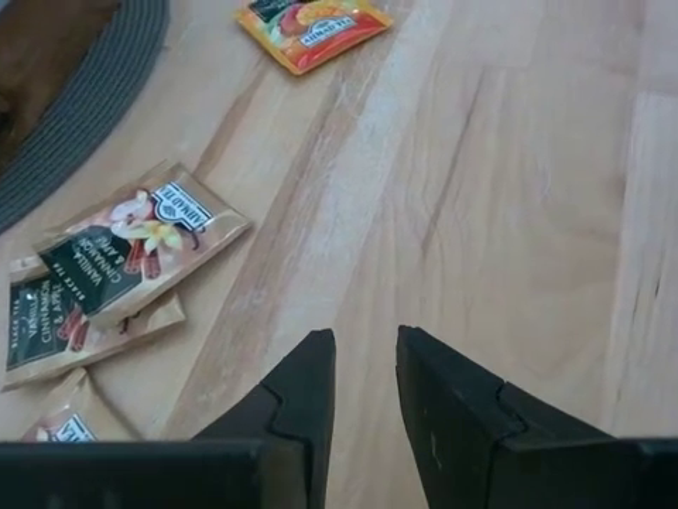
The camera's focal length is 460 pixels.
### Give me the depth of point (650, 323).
~161 millimeters

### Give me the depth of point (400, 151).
~210 millimeters

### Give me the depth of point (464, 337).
~166 millimeters

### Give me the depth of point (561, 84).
~217 millimeters

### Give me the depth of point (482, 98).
~219 millimeters

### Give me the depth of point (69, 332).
~180 millimeters

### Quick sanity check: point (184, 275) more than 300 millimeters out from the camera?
No

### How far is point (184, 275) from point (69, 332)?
~52 millimeters

